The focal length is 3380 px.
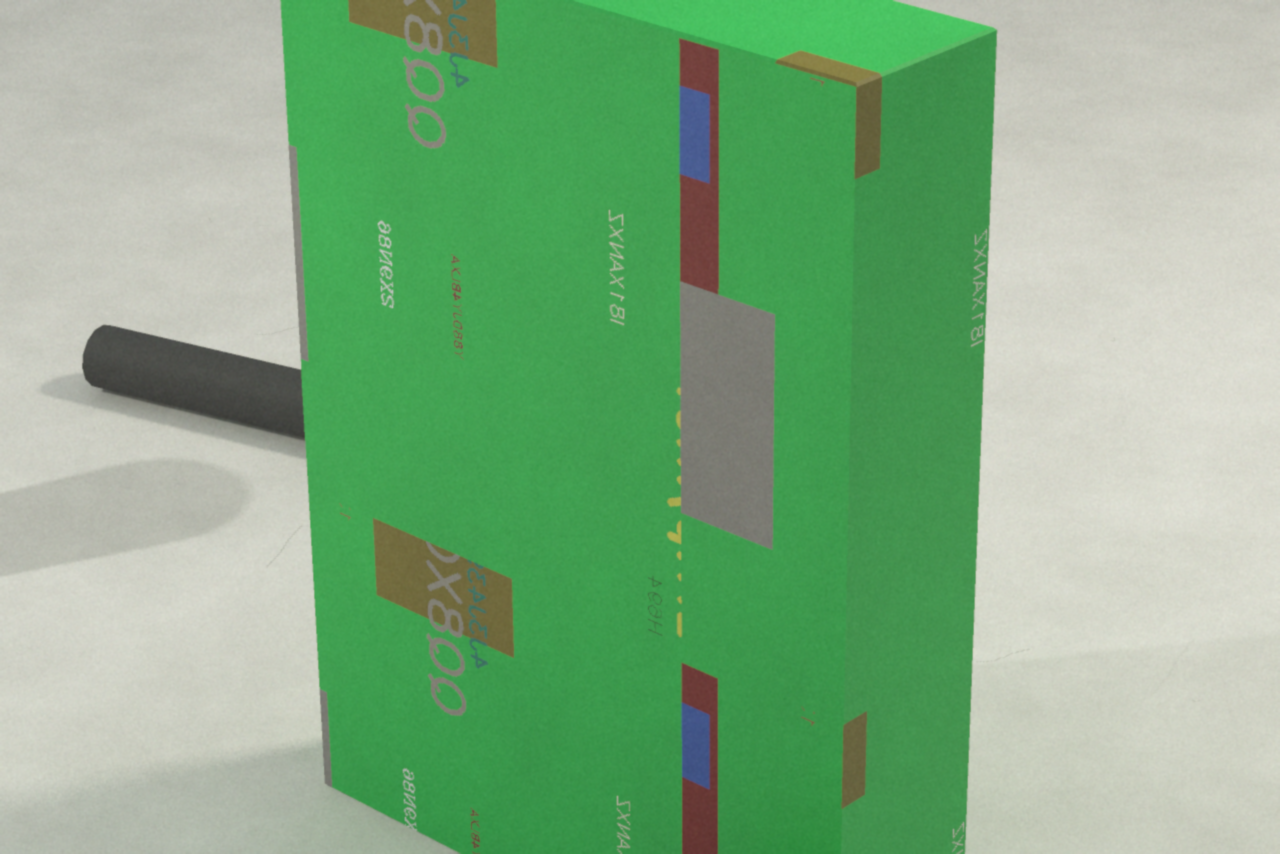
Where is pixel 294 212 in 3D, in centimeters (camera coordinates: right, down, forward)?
(-9.9, -6.1, 96.7)

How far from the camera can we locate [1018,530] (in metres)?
1.201

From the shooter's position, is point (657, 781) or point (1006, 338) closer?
point (657, 781)

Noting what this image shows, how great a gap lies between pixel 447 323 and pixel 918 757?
0.176 metres

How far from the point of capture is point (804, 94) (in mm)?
816

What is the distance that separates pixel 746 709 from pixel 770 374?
0.101 m

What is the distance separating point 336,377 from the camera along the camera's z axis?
97.9 cm

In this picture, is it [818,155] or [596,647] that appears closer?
[818,155]

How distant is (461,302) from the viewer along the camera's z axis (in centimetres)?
92.9

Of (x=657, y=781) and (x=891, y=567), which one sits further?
(x=657, y=781)

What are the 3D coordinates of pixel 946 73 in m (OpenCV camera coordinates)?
(0.075, -0.087, 0.830)

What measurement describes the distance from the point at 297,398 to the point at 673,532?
0.384m

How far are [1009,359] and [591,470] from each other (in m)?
0.449

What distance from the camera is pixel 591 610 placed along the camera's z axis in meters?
0.934

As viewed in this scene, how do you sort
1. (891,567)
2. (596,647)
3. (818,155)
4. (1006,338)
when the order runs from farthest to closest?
1. (1006,338)
2. (596,647)
3. (891,567)
4. (818,155)

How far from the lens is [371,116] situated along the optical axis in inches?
36.60

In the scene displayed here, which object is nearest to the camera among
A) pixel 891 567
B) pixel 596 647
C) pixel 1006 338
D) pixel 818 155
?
pixel 818 155

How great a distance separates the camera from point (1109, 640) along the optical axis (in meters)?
1.129

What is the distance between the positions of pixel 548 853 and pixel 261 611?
206mm

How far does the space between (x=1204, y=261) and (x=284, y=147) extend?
0.425 meters

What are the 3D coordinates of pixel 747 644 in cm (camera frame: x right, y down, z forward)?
(2.8, 5.8, 89.5)

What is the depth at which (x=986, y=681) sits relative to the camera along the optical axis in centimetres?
110.5

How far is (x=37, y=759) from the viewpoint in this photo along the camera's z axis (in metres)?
1.066
